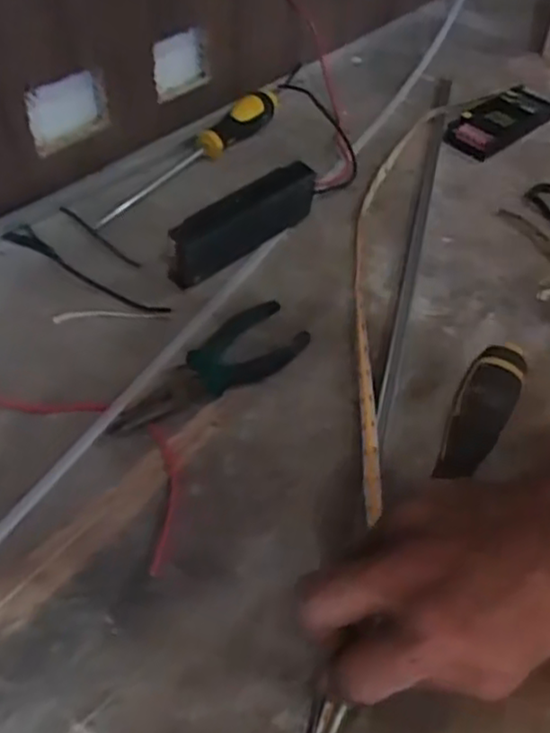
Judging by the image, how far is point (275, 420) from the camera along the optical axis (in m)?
0.48

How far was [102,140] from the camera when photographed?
2.136 feet

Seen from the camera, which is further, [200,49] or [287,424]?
[200,49]

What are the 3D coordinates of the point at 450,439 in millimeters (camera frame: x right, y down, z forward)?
(95, 39, 380)

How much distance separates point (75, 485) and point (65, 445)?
0.04 metres

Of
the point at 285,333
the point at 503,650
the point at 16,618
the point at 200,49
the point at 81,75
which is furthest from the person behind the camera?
the point at 200,49

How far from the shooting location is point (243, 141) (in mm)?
677

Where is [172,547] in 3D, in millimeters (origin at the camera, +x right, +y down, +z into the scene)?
(-57, 102, 418)

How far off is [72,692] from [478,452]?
0.24 m

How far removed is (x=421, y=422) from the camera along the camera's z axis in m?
0.48

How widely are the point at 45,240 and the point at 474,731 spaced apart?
0.47 m

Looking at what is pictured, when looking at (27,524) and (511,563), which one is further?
(27,524)

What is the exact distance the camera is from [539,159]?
0.70 meters

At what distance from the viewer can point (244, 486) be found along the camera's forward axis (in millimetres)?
448

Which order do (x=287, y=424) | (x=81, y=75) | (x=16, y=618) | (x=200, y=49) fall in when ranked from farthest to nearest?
(x=200, y=49), (x=81, y=75), (x=287, y=424), (x=16, y=618)

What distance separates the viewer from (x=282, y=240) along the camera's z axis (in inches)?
24.30

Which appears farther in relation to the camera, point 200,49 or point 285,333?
point 200,49

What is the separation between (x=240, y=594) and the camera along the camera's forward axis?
403 mm

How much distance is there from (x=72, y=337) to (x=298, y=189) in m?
0.21

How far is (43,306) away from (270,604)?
0.28 m

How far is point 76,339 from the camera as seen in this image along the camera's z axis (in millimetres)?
524

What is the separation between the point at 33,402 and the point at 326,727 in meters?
0.27

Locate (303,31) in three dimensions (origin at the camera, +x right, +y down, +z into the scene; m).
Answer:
(0.031, -0.371, 0.757)
